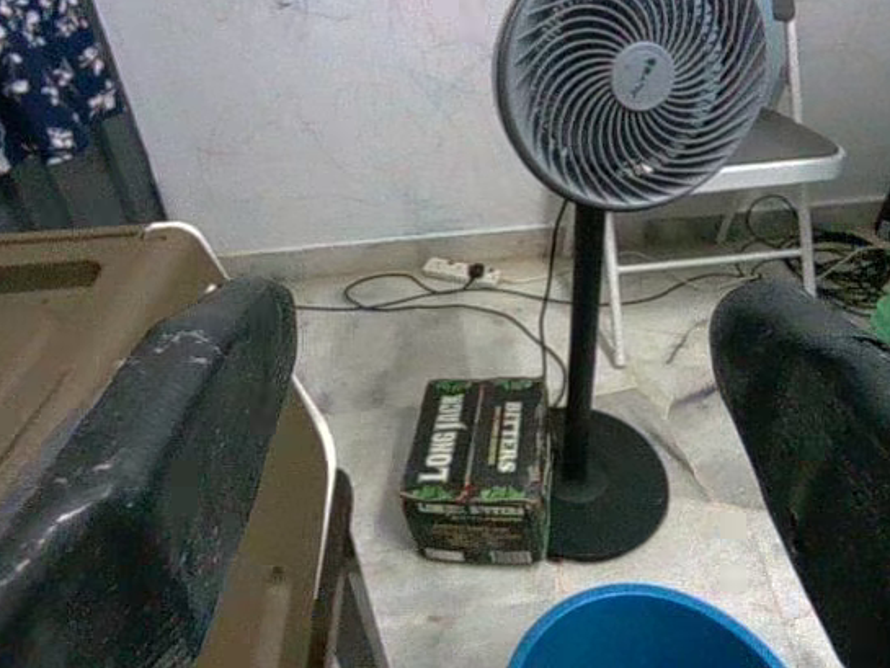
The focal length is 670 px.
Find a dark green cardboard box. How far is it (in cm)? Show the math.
Pixel: (479, 467)
Endpoints: (476, 381), (476, 562)
Apparent span = 562 − 381 = 181 px
Real span ≈ 25.2 cm
Depth = focal length × real span / apparent span = 670 × 25.2 / 181 = 93.3 cm
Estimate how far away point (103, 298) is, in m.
0.305
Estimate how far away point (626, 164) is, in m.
0.630
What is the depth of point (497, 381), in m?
1.001
